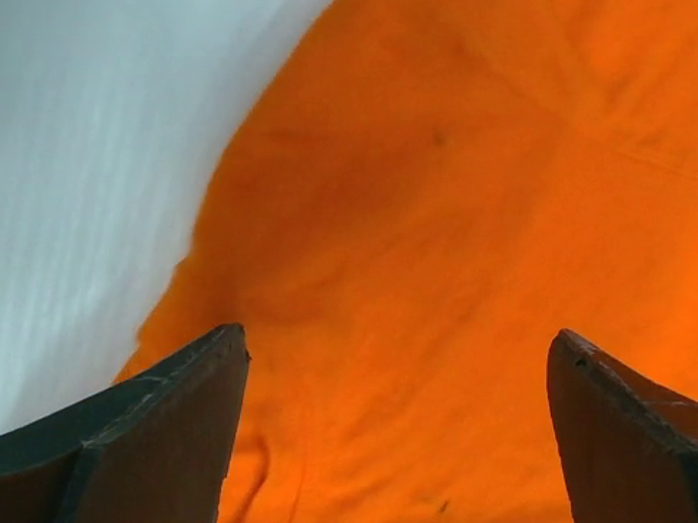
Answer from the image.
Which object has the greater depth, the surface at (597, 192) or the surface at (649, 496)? the surface at (597, 192)
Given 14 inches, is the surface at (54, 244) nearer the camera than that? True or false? true
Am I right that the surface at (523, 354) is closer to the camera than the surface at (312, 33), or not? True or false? false
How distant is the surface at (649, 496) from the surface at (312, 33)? 5.3 inches
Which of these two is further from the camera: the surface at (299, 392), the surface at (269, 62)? the surface at (299, 392)
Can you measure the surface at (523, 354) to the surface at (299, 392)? 3.2 inches
